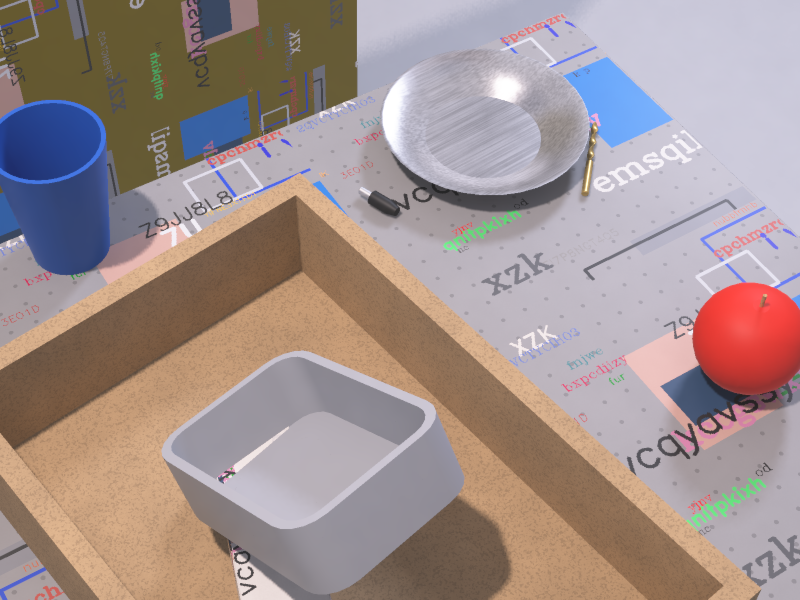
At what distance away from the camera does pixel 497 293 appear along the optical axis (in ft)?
3.07

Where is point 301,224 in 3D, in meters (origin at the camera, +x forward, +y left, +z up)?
(0.903, 0.063, 0.048)

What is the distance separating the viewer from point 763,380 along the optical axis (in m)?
0.85

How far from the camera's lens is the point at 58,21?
1.28 meters

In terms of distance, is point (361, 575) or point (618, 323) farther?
point (618, 323)

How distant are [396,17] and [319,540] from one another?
163.3 centimetres

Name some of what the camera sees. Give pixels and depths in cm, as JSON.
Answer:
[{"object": "plate", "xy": [484, 121], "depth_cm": 103.3}]

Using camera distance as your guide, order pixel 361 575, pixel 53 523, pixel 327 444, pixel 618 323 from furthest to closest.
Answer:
pixel 618 323 → pixel 327 444 → pixel 53 523 → pixel 361 575

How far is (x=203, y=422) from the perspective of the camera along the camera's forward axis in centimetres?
78.5

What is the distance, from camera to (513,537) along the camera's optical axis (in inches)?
32.24

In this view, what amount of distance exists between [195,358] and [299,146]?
0.658ft

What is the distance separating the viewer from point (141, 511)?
825 millimetres

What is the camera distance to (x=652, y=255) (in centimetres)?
96.0

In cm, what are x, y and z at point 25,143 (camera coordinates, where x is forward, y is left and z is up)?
(91.1, 24.1, 10.1)

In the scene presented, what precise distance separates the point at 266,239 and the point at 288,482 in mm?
186

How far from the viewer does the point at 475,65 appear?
105.3 cm
